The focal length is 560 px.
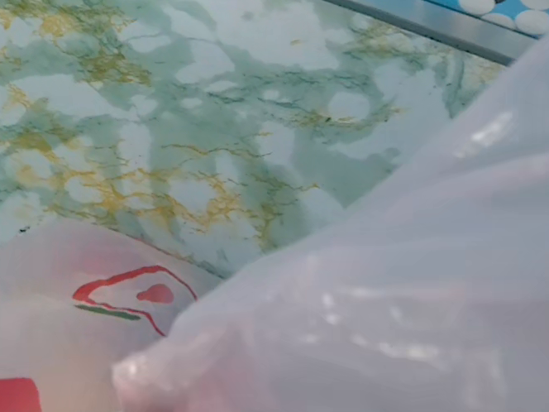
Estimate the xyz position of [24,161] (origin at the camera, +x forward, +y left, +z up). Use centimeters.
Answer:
(39.2, 19.0, 3.2)

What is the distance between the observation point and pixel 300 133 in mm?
409

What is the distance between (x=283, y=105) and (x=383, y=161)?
77mm

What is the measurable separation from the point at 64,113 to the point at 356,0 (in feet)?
0.795

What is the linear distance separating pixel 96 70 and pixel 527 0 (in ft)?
1.038

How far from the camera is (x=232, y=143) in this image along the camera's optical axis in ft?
1.329

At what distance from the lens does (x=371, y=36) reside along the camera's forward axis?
428 millimetres

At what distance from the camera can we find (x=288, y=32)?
427mm

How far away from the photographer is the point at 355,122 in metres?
0.413

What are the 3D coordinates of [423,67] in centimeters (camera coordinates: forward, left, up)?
(42.3, -10.1, 9.5)

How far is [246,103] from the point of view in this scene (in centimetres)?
41.2

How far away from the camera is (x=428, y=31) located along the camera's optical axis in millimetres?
446

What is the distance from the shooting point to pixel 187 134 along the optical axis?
0.405m

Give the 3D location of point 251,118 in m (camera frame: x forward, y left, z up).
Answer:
(0.410, 0.019, 0.061)

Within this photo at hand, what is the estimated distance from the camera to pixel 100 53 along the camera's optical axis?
1.365ft
